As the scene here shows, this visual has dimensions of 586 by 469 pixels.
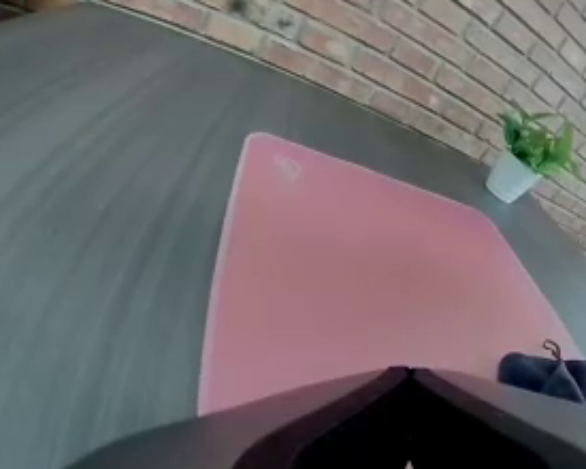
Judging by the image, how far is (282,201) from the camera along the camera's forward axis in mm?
309

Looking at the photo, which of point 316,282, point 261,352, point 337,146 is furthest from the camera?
point 337,146

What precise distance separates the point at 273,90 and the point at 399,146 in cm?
25.0

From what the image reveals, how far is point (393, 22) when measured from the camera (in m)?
0.555

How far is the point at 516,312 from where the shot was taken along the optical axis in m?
0.298

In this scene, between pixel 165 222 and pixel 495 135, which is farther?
pixel 495 135

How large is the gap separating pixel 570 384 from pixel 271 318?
0.228 meters

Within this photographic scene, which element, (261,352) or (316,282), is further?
(316,282)

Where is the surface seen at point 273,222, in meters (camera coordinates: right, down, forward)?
(-0.016, -0.010, 0.282)

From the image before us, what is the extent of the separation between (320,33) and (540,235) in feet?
2.033

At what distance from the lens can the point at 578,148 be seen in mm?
682

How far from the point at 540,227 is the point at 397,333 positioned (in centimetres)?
57.0

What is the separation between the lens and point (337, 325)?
22.3 centimetres

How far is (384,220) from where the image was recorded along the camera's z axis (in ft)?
1.138

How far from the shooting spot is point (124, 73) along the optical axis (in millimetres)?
387

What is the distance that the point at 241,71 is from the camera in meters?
0.545

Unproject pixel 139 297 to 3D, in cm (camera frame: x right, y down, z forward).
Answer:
(-9.2, 3.7, 19.5)

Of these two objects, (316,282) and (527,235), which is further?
(527,235)

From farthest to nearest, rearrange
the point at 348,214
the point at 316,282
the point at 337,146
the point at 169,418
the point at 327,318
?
the point at 337,146 > the point at 348,214 > the point at 316,282 > the point at 327,318 > the point at 169,418

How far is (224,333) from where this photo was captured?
19.5cm

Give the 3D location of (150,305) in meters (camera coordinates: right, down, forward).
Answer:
(-0.084, 0.041, 0.193)

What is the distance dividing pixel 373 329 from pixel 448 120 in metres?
0.645

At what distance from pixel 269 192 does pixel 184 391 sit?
0.192 m
